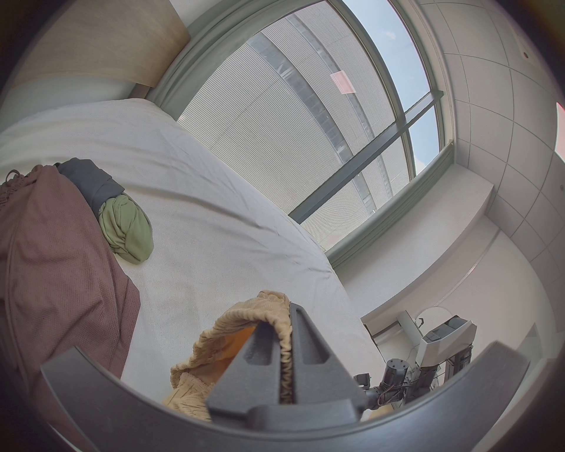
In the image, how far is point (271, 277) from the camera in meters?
0.506

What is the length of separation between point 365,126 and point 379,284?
1.827 meters

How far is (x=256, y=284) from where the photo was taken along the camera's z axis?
42.4cm

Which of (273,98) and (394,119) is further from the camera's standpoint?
(394,119)

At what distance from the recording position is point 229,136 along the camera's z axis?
1004mm

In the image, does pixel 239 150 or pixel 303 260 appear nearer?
pixel 303 260

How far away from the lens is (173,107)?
2.215ft

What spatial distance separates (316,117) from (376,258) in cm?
181.7

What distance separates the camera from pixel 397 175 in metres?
1.591

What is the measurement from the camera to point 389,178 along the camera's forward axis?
62.09 inches

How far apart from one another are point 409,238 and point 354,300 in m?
1.094

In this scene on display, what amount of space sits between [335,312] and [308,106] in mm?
1437

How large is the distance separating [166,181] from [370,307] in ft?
7.302

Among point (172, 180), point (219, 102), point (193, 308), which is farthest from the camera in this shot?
point (219, 102)

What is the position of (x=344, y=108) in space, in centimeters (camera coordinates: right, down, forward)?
(55.1, -103.1, 107.6)

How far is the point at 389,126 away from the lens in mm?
1256

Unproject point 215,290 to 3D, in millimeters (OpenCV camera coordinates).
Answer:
(-147, 140, 305)

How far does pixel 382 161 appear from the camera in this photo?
1.415 meters

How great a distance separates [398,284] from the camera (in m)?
1.517

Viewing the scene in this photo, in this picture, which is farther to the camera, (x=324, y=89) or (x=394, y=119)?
(x=394, y=119)

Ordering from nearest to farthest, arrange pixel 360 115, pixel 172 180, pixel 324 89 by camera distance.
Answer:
pixel 172 180 < pixel 324 89 < pixel 360 115

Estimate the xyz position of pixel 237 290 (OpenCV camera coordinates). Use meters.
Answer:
(-0.109, 0.160, 0.354)

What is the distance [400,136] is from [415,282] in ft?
5.834
